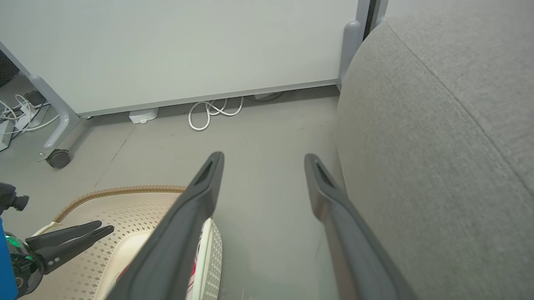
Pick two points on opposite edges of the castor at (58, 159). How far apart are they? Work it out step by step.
True span ≈ 6.5 cm
Edge pixels: (52, 166), (67, 150)
Span in the image = sqrt((67 - 52)^2 + (166 - 150)^2) = 22 px
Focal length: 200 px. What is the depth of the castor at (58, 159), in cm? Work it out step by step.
Depth = focal length * true span / span in the image = 200 * 6.5 / 22 = 59.1 cm
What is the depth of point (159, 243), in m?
0.060
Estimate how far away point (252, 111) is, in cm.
71.1
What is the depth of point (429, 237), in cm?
13.8
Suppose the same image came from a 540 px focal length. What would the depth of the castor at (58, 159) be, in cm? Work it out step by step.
Depth = focal length * true span / span in the image = 540 * 6.5 / 22 = 159.5 cm
